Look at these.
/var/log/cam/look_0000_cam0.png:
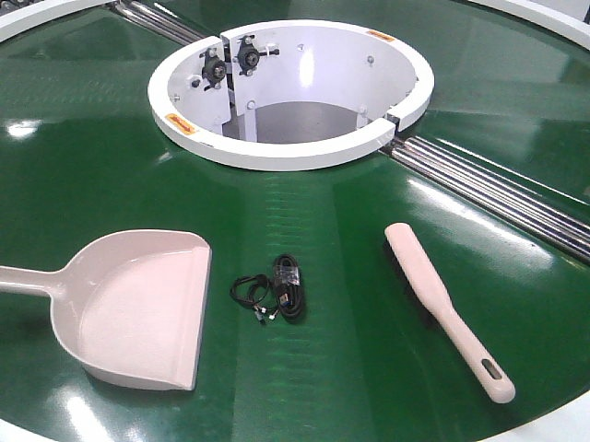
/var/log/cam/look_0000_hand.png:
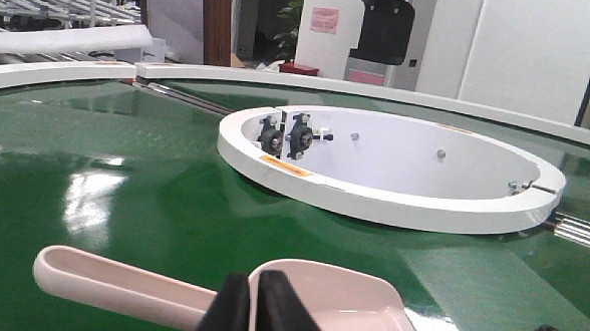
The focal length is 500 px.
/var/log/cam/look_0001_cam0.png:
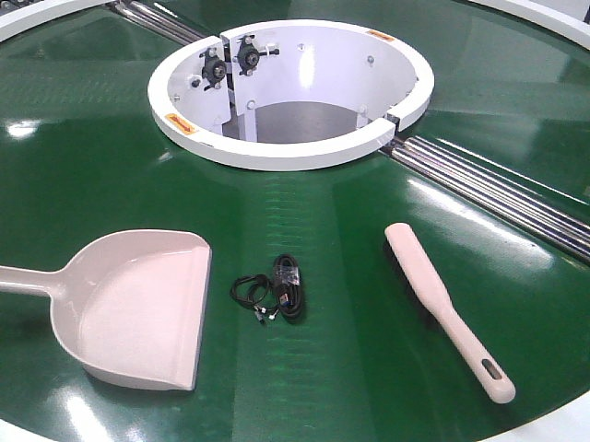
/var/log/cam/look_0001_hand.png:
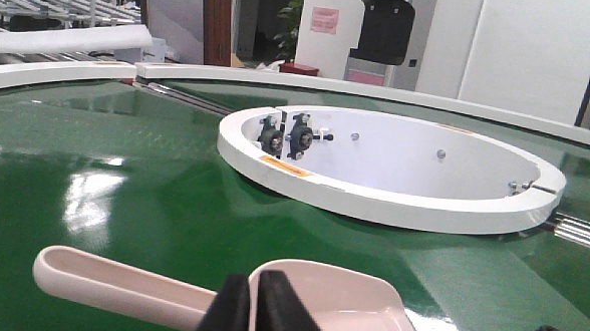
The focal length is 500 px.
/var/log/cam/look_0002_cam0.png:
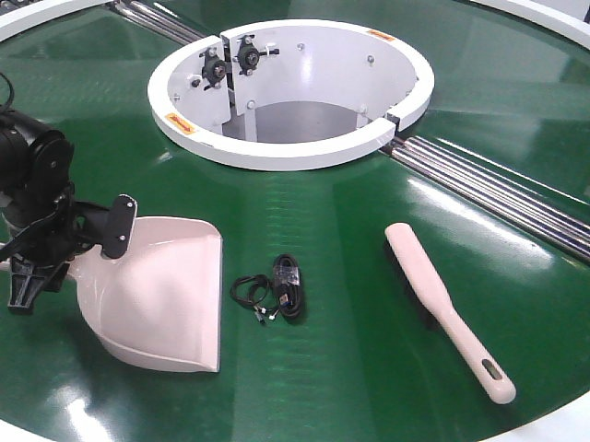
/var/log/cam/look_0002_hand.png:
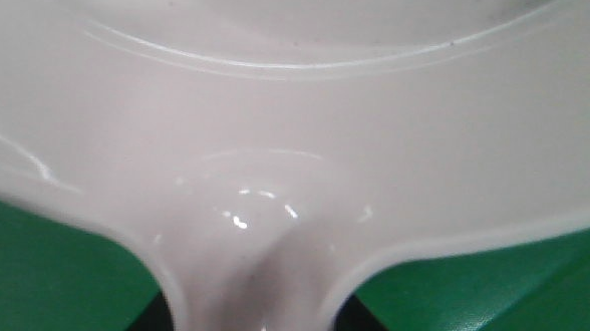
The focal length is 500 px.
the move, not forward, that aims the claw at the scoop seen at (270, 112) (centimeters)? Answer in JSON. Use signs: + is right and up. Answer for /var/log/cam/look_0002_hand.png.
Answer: {"right_cm": 0.4, "up_cm": 4.4}
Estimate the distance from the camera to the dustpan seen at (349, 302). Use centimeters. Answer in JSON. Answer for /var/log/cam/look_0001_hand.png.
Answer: {"estimate_cm": 42.8}
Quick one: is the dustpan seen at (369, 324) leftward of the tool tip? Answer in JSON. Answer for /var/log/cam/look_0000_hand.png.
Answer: {"estimate": false}
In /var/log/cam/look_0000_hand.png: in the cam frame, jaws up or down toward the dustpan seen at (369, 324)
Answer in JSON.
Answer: {"estimate": "down"}
